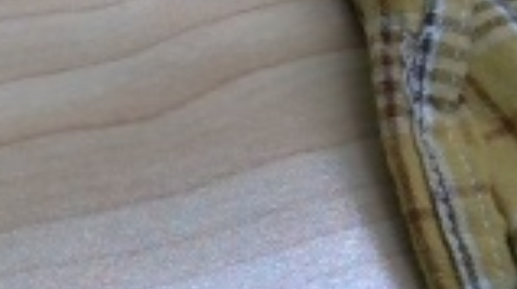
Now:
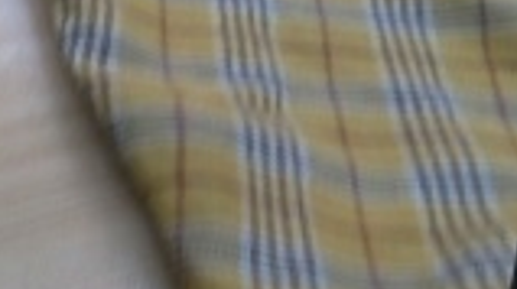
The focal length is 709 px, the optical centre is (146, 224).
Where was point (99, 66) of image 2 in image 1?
out of view
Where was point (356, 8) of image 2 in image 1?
out of view
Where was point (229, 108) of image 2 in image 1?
out of view
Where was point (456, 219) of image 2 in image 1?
out of view
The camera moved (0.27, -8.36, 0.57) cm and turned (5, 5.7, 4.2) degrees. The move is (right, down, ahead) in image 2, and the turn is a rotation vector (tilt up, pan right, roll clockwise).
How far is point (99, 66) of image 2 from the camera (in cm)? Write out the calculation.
In image 1: out of view, so can't triangulate
Estimated depth ≈ 17.6 cm
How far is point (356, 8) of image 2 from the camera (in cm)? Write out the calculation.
In image 1: out of view, so can't triangulate
Estimated depth ≈ 20.5 cm
